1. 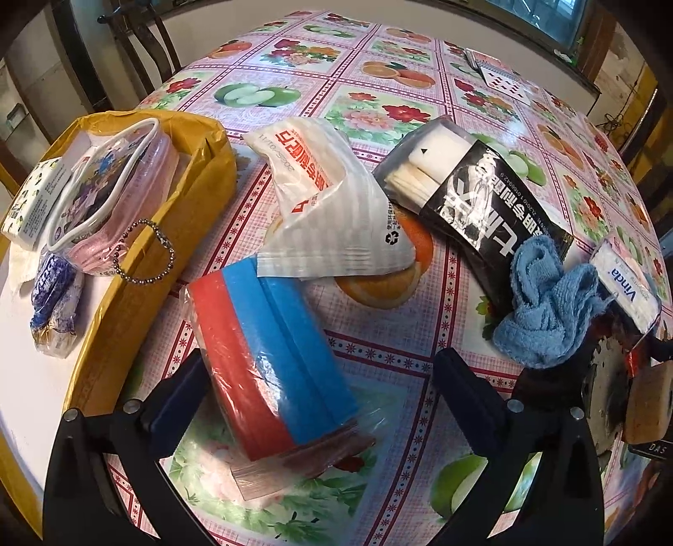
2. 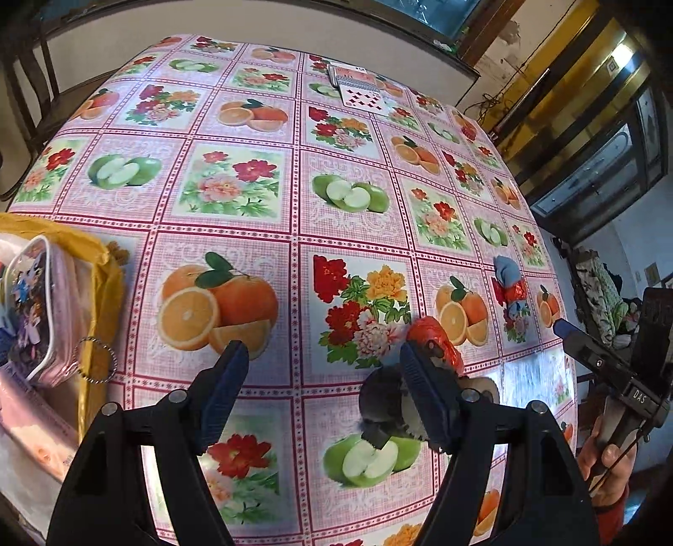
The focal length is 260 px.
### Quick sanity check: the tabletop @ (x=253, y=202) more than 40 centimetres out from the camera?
No

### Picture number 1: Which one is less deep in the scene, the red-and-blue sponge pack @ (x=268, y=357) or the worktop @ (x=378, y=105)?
The red-and-blue sponge pack

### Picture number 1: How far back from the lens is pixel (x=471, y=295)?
12.3 centimetres

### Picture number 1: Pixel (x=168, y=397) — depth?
6.7 centimetres

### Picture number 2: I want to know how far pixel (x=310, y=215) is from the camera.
23.2 centimetres

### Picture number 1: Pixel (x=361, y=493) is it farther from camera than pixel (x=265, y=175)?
No

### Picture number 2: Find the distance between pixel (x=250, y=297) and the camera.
18.7 centimetres

